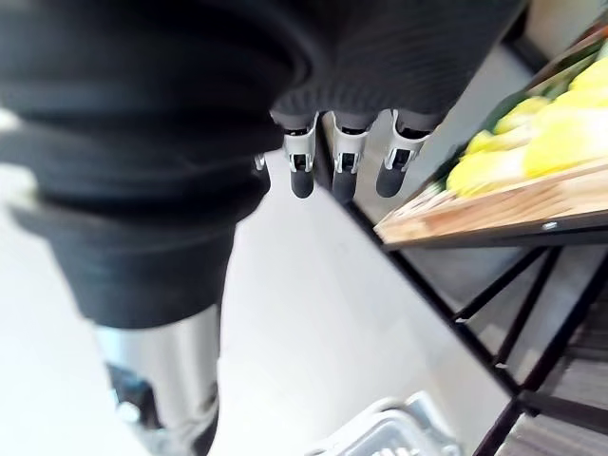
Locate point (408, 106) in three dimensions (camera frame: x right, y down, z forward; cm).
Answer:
(3.4, -4.1, 8.9)

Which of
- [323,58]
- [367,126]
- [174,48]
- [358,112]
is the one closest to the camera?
[174,48]

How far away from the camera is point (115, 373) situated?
0.07 metres

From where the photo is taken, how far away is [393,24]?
6.2 cm

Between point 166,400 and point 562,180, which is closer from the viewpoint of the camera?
point 166,400

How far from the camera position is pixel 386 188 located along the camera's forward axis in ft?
0.59

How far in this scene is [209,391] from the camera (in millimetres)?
87

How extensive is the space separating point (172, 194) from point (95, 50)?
24 mm

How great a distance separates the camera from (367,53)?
6.8cm

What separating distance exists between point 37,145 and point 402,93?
86 mm

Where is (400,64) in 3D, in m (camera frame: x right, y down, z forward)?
(0.026, -0.045, 0.072)

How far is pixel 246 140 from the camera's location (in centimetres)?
6.1

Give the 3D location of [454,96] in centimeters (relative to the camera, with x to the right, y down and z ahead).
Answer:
(4.8, -4.4, 8.8)

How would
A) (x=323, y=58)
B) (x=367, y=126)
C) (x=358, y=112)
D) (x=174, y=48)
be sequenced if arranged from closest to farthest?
1. (x=174, y=48)
2. (x=323, y=58)
3. (x=358, y=112)
4. (x=367, y=126)

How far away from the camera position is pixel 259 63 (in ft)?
0.18

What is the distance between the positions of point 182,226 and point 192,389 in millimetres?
47

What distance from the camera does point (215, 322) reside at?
0.251 feet

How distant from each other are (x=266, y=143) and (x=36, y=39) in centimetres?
4.2

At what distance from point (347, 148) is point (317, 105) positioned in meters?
0.09

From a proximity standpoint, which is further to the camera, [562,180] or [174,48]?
[562,180]

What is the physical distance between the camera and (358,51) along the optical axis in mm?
67

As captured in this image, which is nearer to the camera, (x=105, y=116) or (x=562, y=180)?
(x=105, y=116)

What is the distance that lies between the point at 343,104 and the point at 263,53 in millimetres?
38
